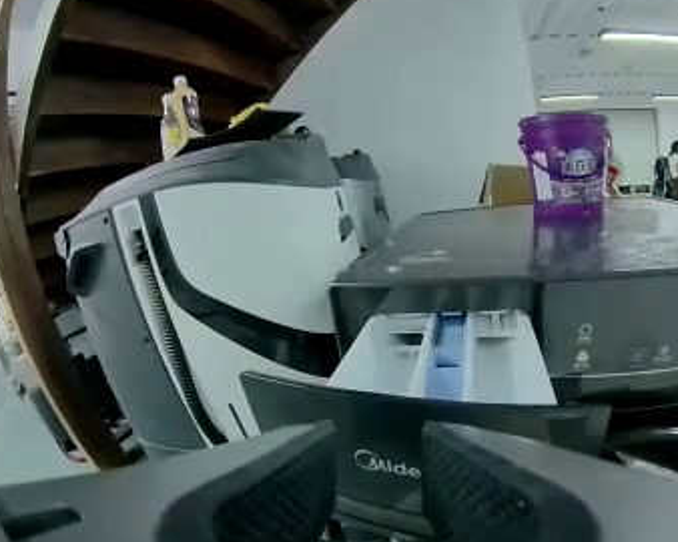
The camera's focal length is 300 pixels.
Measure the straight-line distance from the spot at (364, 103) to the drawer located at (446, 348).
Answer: 1.641 m
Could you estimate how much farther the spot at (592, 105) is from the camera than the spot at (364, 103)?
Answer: 2.176 m
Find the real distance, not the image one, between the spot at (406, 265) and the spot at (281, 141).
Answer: 0.417 m
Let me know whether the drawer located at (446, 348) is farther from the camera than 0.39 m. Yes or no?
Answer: No
